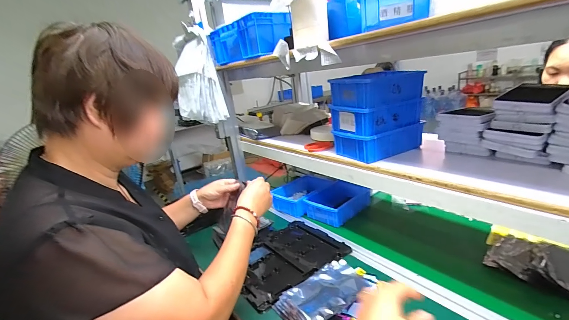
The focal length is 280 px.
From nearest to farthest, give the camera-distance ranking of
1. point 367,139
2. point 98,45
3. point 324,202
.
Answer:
point 98,45 < point 367,139 < point 324,202

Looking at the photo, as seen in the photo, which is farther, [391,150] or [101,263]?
[391,150]

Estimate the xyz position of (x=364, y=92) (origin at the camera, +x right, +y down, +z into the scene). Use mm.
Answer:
(164, -137, 576)

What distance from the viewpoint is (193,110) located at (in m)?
0.881

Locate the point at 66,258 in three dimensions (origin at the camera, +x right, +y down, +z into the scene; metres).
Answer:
(-0.266, 0.120, 0.344)

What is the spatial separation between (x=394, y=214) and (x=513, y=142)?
1.376ft

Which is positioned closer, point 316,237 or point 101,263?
point 101,263

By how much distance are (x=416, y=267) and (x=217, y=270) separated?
44.1 centimetres

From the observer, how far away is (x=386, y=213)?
88.5cm

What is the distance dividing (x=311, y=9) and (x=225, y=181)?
0.465 m

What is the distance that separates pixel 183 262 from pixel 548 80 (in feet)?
3.778

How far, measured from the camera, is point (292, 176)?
1291 mm

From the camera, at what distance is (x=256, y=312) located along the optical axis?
559 mm

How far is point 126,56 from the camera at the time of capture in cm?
43.3

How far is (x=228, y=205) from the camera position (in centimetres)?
76.3

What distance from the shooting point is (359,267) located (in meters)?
0.634

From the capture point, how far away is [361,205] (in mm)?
889

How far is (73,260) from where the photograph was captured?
13.67 inches

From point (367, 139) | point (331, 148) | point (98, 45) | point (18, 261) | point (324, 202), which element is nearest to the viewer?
point (18, 261)

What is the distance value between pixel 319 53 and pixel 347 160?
0.251 m

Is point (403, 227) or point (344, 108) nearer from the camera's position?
point (344, 108)

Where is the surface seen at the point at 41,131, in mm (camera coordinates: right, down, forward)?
(-388, -46, 449)

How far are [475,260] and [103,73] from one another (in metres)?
0.801
